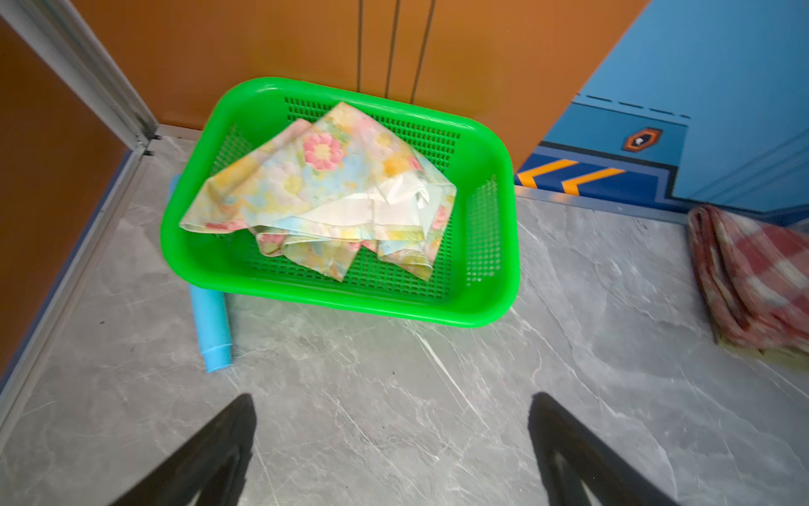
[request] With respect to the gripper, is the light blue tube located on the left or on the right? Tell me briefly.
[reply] My answer: left.
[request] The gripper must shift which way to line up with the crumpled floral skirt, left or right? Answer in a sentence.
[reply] The answer is left.
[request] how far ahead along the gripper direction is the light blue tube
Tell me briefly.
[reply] Estimated 18 cm.
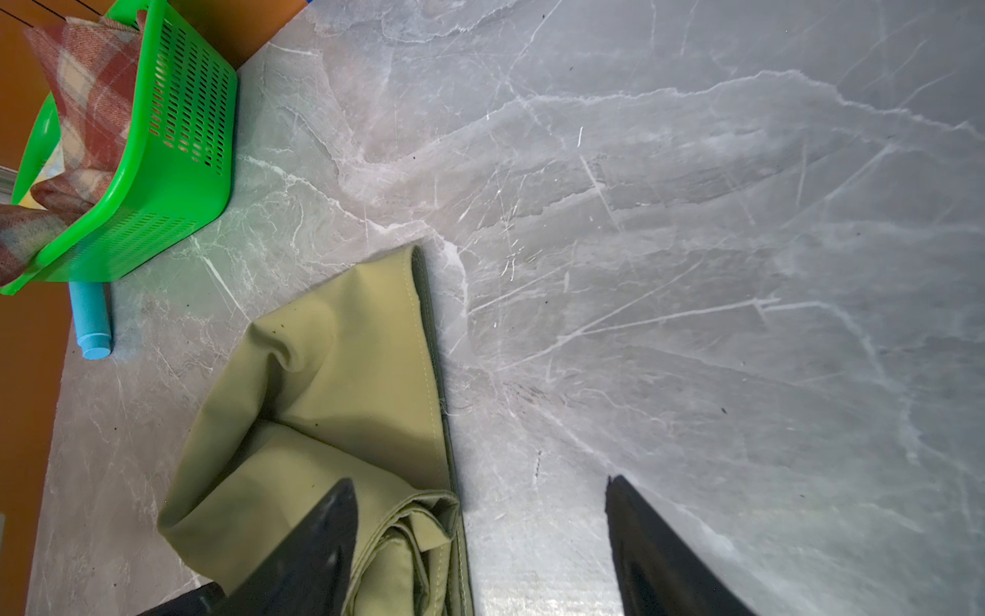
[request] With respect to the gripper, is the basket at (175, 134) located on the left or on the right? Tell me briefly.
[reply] My answer: left.
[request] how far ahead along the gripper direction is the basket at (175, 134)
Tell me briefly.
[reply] Estimated 30 cm.
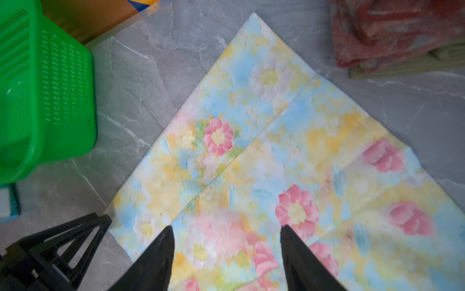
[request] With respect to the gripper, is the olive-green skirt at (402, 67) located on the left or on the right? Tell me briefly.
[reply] My answer: right.
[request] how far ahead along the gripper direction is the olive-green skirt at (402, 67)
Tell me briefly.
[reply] Estimated 11 cm.
